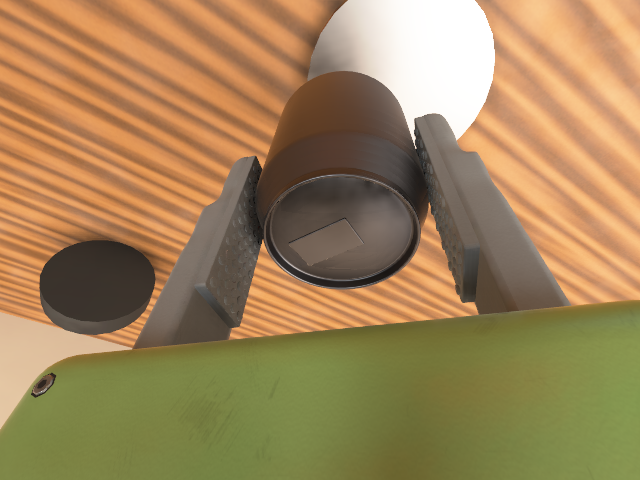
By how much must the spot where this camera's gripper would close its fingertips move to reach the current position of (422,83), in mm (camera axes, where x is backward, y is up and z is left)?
(-62, 61, -57)

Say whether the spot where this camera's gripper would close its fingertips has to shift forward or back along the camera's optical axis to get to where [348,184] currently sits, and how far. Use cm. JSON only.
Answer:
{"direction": "back", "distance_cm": 4.2}

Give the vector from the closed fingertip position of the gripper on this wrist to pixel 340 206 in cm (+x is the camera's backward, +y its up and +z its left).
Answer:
(3.6, -2.7, 0.1)

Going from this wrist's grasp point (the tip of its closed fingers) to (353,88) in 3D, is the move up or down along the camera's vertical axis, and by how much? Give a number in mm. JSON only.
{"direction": "up", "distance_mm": 22}

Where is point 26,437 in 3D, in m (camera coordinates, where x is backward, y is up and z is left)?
(-0.051, -0.031, 0.047)

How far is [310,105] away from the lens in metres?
0.123

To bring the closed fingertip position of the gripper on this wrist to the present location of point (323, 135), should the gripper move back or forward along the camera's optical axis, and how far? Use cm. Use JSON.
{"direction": "back", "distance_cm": 4.0}

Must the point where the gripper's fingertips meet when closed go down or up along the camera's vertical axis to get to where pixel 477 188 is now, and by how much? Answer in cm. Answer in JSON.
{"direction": "down", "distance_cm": 2.5}

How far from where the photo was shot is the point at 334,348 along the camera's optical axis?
4.8 centimetres

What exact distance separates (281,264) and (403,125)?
0.073 metres

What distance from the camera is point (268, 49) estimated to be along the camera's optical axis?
0.667ft

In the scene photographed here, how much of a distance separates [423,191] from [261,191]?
5.6cm

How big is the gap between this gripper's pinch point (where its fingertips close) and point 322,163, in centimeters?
4.6

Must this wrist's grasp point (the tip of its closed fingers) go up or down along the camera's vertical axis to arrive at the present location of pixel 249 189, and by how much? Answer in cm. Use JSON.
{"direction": "down", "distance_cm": 1.9}

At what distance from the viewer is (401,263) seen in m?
0.120

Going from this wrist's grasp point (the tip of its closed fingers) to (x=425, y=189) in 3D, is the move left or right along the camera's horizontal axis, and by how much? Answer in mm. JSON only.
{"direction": "right", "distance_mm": 29}

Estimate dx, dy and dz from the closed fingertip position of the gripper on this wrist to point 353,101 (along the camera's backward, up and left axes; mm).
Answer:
(22, 13, -5)

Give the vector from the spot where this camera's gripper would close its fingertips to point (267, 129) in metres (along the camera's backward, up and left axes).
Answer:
(-0.099, 0.044, 0.047)

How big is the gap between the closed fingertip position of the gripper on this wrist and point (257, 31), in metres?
0.115

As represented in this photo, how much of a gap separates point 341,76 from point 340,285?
90mm
